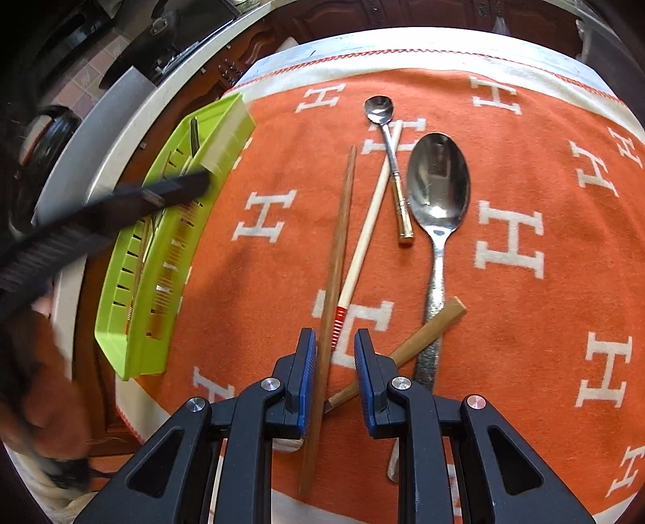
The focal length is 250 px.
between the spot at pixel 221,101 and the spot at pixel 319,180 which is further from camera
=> The spot at pixel 221,101.
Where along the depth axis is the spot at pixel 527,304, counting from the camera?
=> 10.5 cm.
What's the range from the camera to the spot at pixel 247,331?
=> 16.0 cm.
